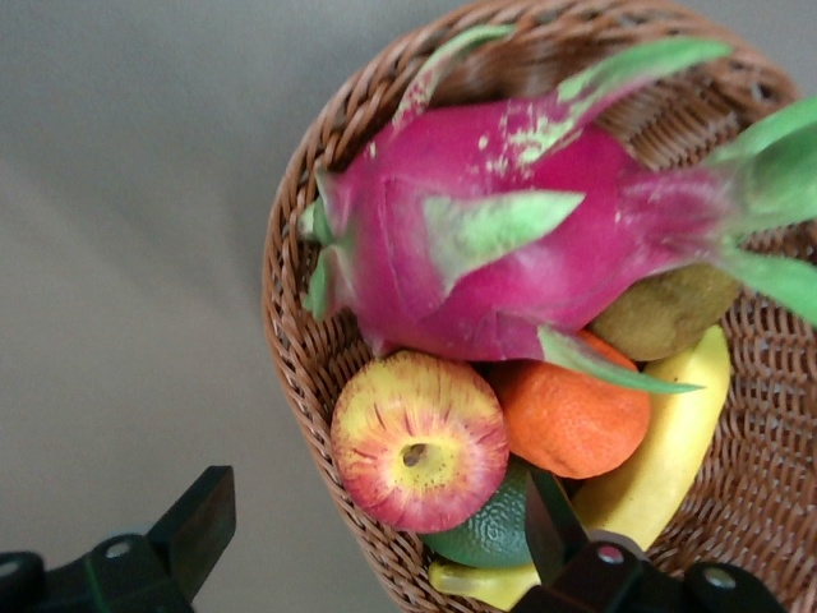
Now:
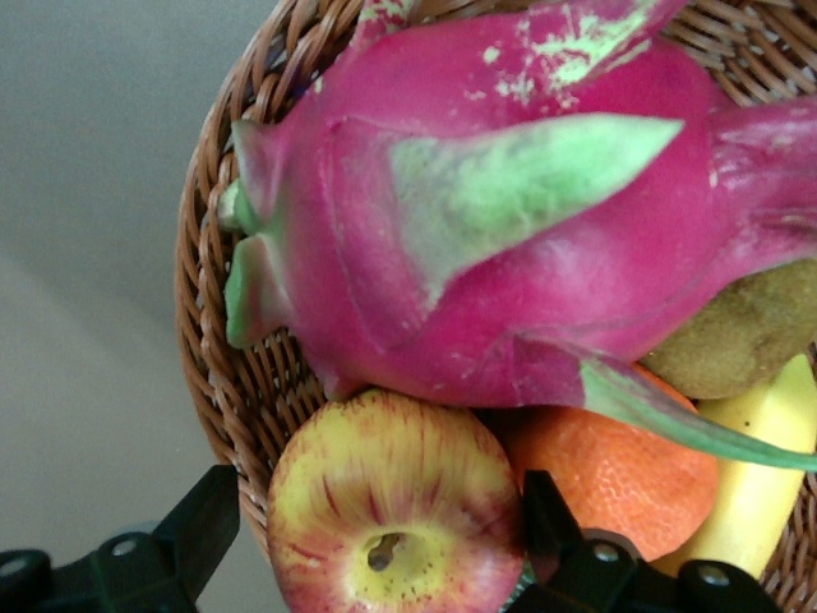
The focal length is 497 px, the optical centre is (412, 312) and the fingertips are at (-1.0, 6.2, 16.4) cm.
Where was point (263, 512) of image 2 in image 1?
[322, 440]
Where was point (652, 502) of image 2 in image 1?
[598, 429]
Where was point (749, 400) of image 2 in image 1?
[678, 361]
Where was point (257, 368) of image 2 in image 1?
[317, 337]
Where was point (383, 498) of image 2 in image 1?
[413, 418]
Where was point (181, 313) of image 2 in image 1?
[266, 296]
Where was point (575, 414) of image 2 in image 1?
[543, 368]
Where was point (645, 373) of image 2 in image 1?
[596, 340]
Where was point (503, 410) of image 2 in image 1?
[493, 363]
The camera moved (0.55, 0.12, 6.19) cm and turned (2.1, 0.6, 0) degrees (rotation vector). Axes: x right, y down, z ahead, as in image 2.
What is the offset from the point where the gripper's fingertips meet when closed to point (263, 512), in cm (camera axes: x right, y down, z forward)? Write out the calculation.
In image 1: (322, 440)
Lens distortion: small
Corrected for the turn = (322, 440) rotated by (-2.1, -0.6, 0) degrees = (316, 460)
Parallax in x = 316 − 263 = 53 px
Pixels from centre = 316 − 412 = -96 px
Depth = (focal length × move right − pixels from centre × move ahead) / parallax = (497 × 0.55 − (-96) × 6.19) / 53 = (273.35 − (-594.24)) / 53 = 867.59 / 53 = 16.4 cm
Right of the camera = (x − centre x) × depth / focal length = (263 − 412) × 16.4 / 497 = -4.9 cm
Down from the camera = (y − centre y) × depth / focal length = (512 − 312) × 16.4 / 497 = 6.6 cm
Offset = (right, down, depth) − fingertips = (-4.9, 6.6, 16.4) − (-1.0, 6.2, 16.4) = (-3.9, 0.4, 0.0) cm
Is that point where the fingertips would close? maybe
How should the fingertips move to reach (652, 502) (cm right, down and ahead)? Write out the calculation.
In image 1: (598, 429)
Lens distortion: small
Corrected for the turn = (598, 429) rotated by (-2.1, -0.6, 0) degrees = (594, 448)
Parallax in x = 594 − 652 = -58 px
Pixels from centre = 594 − 412 = 182 px
Depth = (focal length × move right − pixels from centre × move ahead) / parallax = (497 × 0.55 − 182 × 6.19) / (-58) = (273.35 − 1126.58) / (-58) = -853.23 / (-58) = 14.7 cm
Right of the camera = (x − centre x) × depth / focal length = (652 − 412) × 14.7 / 497 = 7.1 cm
Down from the camera = (y − centre y) × depth / focal length = (502 − 312) × 14.7 / 497 = 5.6 cm
Offset = (right, down, depth) − fingertips = (7.1, 5.6, 14.7) − (-1.0, 6.2, 16.4) = (8.1, -0.6, -1.7) cm
Is that point where the fingertips would close? no
